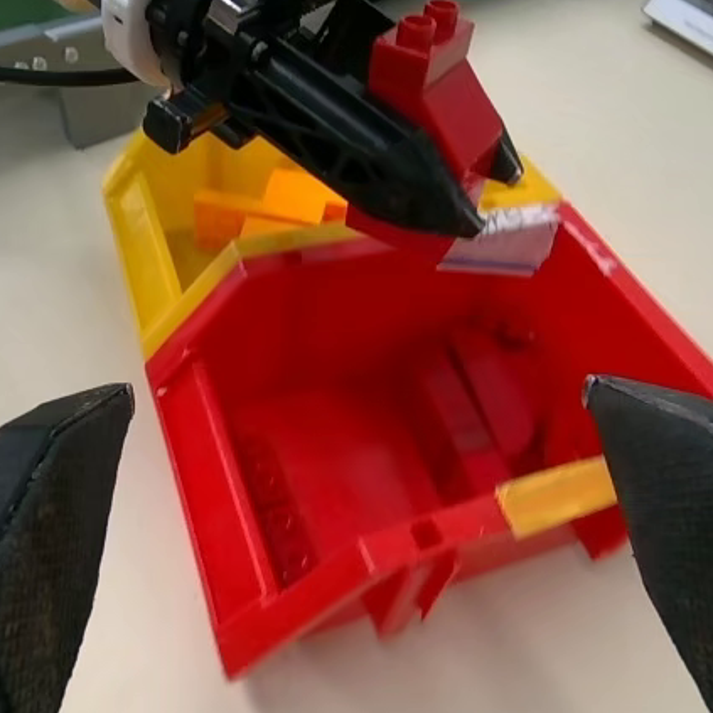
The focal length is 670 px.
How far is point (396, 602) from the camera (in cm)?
20.2
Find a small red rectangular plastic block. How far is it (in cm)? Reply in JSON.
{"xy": [344, 427], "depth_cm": 27.7}
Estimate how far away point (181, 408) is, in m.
0.234
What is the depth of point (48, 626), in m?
0.070
